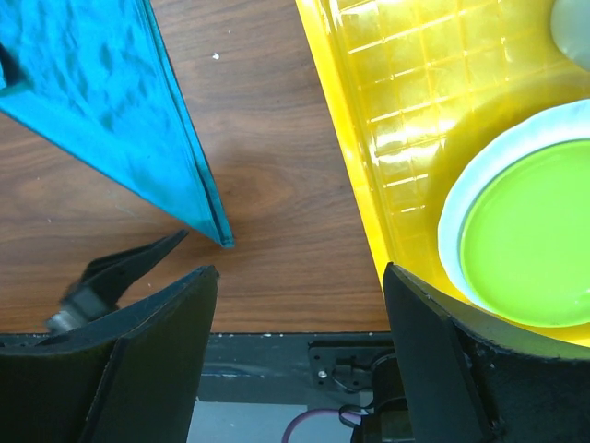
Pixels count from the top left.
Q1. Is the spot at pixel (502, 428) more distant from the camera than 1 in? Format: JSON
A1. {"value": true}

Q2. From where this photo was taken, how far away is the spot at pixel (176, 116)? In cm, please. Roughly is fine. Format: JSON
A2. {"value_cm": 31}

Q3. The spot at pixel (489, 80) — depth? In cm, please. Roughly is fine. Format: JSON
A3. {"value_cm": 26}

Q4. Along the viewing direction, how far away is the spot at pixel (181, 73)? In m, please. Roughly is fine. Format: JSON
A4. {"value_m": 0.29}

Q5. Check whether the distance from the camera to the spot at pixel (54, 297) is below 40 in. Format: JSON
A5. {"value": true}

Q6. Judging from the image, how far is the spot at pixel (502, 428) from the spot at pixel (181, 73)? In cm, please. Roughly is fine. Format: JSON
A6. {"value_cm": 31}

